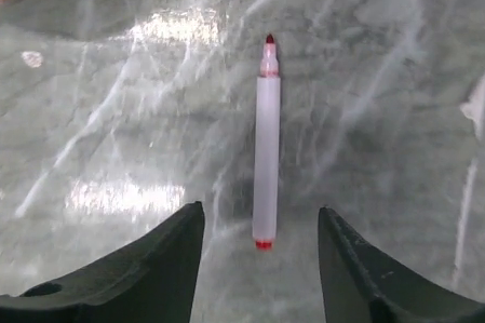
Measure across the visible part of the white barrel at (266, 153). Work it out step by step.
Actual size ≈ 7.3 cm
Endpoints: (264, 249), (269, 77)
Apparent size = √((269 − 264)² + (249 − 77)²) = 172 px
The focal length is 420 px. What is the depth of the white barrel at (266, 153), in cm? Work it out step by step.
Distance from the camera = focal length × actual size ÷ apparent size = 420 × 7.3 ÷ 172 = 17.8 cm
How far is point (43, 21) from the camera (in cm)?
15.7
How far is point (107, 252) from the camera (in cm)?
18.4
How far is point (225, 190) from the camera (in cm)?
17.8
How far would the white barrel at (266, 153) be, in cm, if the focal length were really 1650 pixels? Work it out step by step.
Distance from the camera = focal length × actual size ÷ apparent size = 1650 × 7.3 ÷ 172 = 70.0 cm
